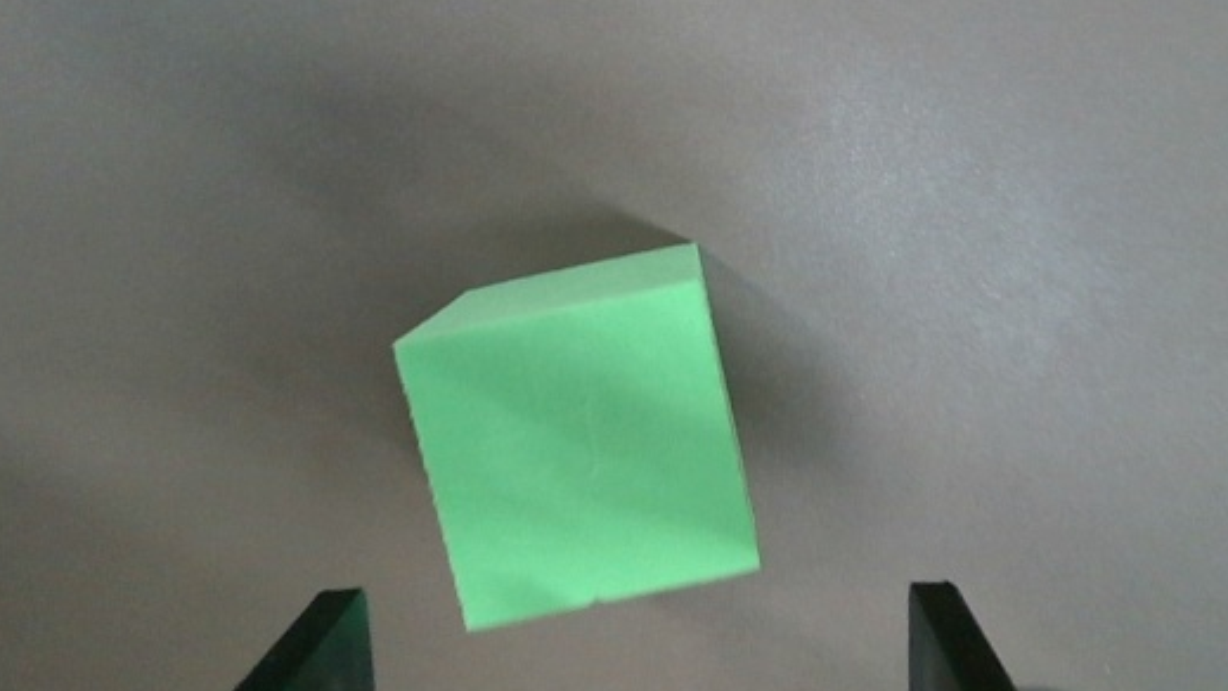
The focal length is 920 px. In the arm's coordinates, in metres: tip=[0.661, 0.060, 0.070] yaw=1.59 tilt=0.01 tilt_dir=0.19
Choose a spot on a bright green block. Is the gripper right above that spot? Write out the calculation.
Bright green block: at (569, 401)
Spot straight below the gripper: (647, 566)
Gap right in the picture ~ -0.013 m
Gap up in the picture ~ 0.032 m
Picture right, in the arm's axes = (cos(yaw), sin(yaw)) = (cos(1.59), sin(1.59)) = (-0.019, 1.000)
Picture up, in the arm's axes = (-sin(yaw), cos(yaw)) = (-1.000, -0.019)
Move = gap right * picture right + gap up * picture up = -0.013 * (-0.019, 1.000) + 0.032 * (-1.000, -0.019) = (-0.032, -0.014) m
Goal = tip + move = (0.661, 0.060) + (-0.032, -0.014) = (0.629, 0.046) m
Distance to move = sqrt((-0.032)**2 + (-0.014)**2) = 0.035 m
Lined up (within 0.02 m)? 0.035 >= 0.02, so no
